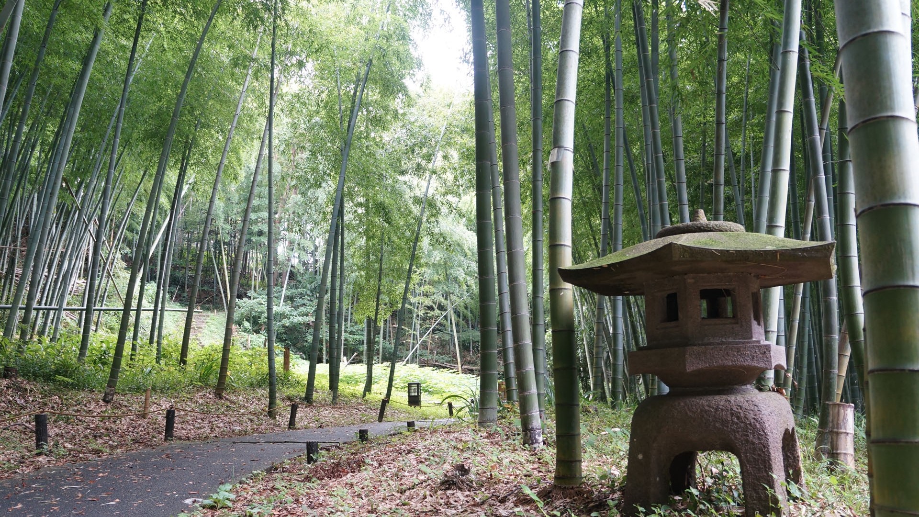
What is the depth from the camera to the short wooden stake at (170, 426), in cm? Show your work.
Edge pixels: (171, 407), (168, 440)
True size across the line of sight ~ 37.3 cm
Size in pixels = sqrt((171 - 168)**2 + (440 - 407)**2) = 33 px
Focal length ~ 560 px
Depth = focal length * true size / size in pixels = 560 * 37.3 / 33 = 633.0 cm
